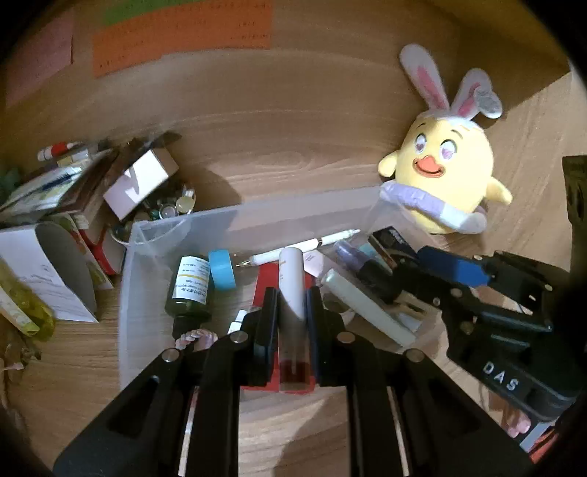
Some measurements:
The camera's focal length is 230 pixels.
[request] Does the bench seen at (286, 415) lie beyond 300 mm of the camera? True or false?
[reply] False
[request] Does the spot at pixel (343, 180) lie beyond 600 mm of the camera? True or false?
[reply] False
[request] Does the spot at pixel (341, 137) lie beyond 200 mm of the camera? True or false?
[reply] True
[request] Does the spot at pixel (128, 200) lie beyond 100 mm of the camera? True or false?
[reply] True
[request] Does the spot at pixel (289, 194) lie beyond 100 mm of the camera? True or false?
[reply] True
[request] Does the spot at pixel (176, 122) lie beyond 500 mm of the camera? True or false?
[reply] False
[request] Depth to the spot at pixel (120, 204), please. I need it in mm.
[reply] 173 mm
